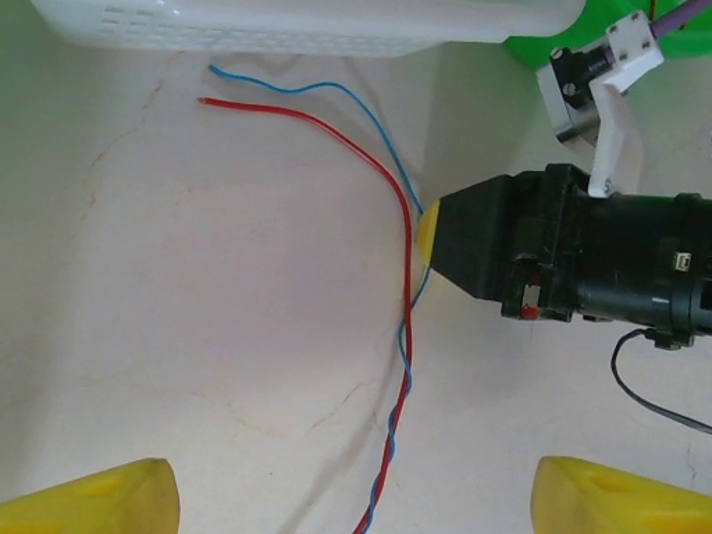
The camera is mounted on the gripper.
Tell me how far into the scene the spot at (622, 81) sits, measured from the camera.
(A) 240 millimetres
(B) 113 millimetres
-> (A) 240 millimetres
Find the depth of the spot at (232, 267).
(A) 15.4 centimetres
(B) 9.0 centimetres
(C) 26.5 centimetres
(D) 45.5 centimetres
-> (C) 26.5 centimetres
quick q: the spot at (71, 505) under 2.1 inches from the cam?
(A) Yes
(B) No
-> (B) No
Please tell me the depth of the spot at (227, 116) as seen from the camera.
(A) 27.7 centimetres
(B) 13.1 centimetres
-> (A) 27.7 centimetres
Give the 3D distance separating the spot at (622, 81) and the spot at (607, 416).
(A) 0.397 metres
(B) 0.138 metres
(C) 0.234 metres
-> (C) 0.234 metres
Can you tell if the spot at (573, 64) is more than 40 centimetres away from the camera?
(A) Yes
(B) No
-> (B) No
